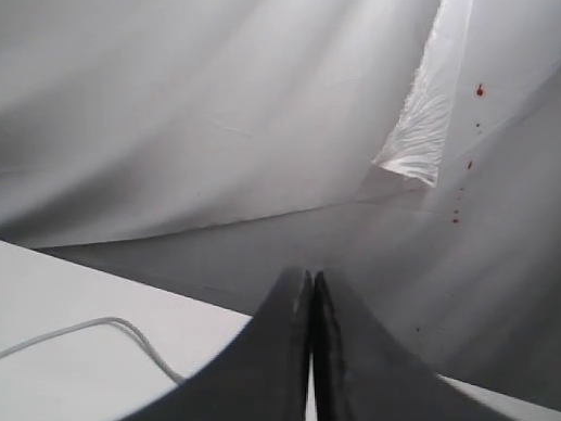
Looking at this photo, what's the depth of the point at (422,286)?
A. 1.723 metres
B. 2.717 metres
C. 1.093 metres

C

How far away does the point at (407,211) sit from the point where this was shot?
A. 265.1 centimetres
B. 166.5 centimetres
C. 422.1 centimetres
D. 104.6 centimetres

D

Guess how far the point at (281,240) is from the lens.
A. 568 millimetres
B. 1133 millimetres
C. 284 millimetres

B

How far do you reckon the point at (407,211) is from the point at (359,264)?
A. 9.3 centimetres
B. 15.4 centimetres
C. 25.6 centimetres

B

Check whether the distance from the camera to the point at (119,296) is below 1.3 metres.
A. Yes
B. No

A

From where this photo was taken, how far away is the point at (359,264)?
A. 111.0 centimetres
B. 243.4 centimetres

A

